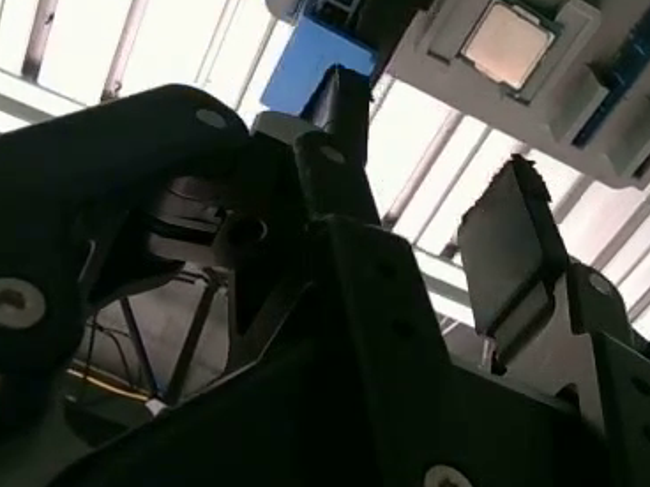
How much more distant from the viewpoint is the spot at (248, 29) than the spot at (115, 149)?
23.8 cm
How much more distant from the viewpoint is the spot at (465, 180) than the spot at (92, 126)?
27.5 cm
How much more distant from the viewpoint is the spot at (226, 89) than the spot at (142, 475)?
28.8 cm
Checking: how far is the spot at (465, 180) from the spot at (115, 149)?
29.5 cm
